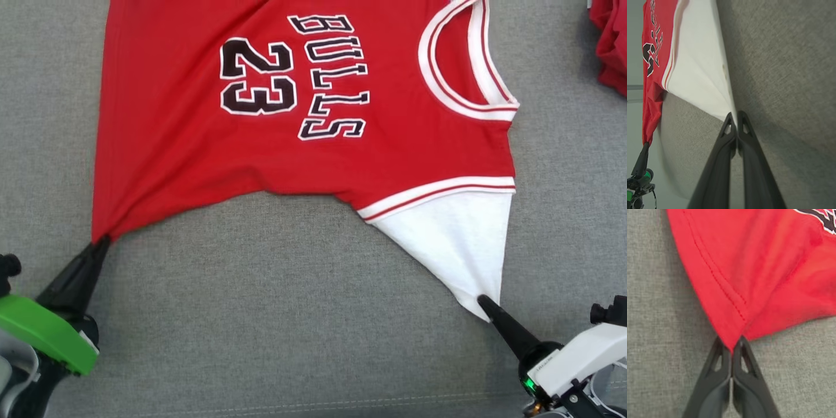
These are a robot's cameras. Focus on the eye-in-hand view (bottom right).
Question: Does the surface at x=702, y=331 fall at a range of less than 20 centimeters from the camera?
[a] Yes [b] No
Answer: a

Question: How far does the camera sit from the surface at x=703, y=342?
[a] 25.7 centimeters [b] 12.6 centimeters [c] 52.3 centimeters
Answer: b

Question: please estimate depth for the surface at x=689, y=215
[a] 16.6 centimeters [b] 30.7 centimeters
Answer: a

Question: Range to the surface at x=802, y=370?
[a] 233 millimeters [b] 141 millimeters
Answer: b

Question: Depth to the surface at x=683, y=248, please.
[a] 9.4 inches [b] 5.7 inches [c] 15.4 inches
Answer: b

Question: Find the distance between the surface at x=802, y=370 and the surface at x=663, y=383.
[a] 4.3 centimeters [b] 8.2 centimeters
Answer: b

